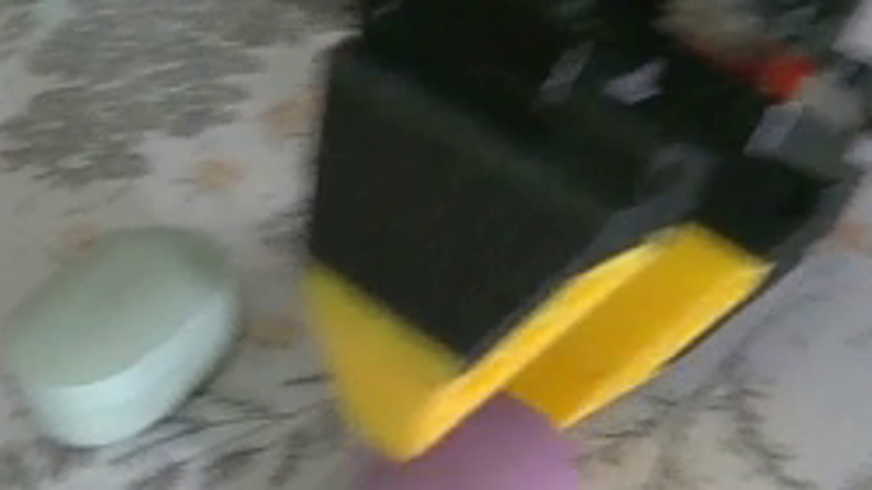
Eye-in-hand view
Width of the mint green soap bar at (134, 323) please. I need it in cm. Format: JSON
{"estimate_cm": 5.6}
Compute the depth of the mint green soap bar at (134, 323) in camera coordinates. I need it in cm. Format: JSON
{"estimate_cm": 31.0}
